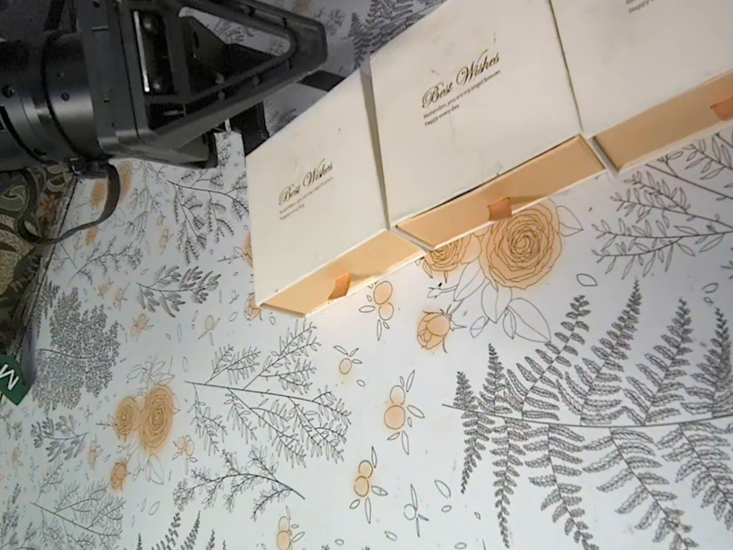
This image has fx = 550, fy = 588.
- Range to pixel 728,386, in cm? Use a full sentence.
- Pixel 728,386 is at a depth of 17.6 cm.
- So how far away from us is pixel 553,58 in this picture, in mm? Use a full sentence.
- The camera sees pixel 553,58 at a depth of 210 mm.
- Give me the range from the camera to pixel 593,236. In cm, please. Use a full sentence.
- In this image, the depth of pixel 593,236 is roughly 21.9 cm.
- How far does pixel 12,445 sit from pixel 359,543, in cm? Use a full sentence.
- The segment joining pixel 359,543 and pixel 12,445 has a length of 43.2 cm.
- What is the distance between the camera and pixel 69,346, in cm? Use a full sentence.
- The camera is separated from pixel 69,346 by 51.6 cm.
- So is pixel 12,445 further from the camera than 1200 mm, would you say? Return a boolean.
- False
